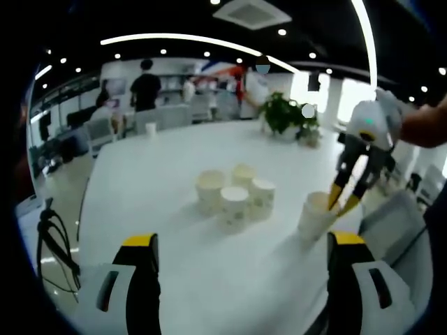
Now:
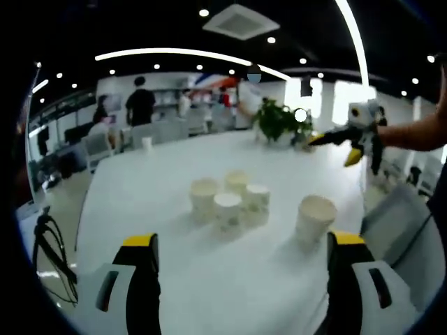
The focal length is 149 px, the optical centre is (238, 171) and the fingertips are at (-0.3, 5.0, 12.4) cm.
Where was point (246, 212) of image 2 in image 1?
[251, 206]
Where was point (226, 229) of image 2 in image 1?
[232, 222]
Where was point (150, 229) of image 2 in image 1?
[152, 223]
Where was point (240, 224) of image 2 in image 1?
[245, 217]
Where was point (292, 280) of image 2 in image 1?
[293, 277]
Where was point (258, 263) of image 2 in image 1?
[260, 258]
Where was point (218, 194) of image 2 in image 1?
[225, 187]
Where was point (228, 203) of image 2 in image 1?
[235, 198]
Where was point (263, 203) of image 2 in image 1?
[269, 199]
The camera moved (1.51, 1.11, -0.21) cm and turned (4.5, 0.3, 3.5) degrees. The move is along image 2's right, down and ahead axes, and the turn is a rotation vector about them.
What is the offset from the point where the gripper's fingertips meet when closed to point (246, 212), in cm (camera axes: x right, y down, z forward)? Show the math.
Same point in image 1: (251, 206)
Lens distortion: small
Corrected for the turn = (251, 206) rotated by (-4.5, -0.3, -3.5) degrees = (253, 218)
Disparity in x = 253 - 246 = 7 px, too small to triangulate
Depth by eye ~ 30.6 cm
Right of the camera ~ 1.8 cm
Down from the camera ~ 8.6 cm
Offset = (right, down, depth) - fingertips = (1.8, 8.6, 30.6) - (-0.3, 5.0, 12.4) = (2.1, 3.6, 18.2) cm
If I closed now, would that point be between the fingertips? no
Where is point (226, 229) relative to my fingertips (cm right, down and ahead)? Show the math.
Same point in image 1: (232, 222)
Lens distortion: small
Corrected for the turn = (232, 222) rotated by (-4.5, -0.3, -3.5) degrees = (235, 236)
Disparity in x = 235 - 226 = 9 px, too small to triangulate
Depth by eye ~ 26.5 cm
Right of the camera ~ -2.2 cm
Down from the camera ~ 10.8 cm
Offset = (right, down, depth) - fingertips = (-2.2, 10.8, 26.5) - (-0.3, 5.0, 12.4) = (-1.9, 5.8, 14.1) cm
If I closed now, would that point be between the fingertips? no
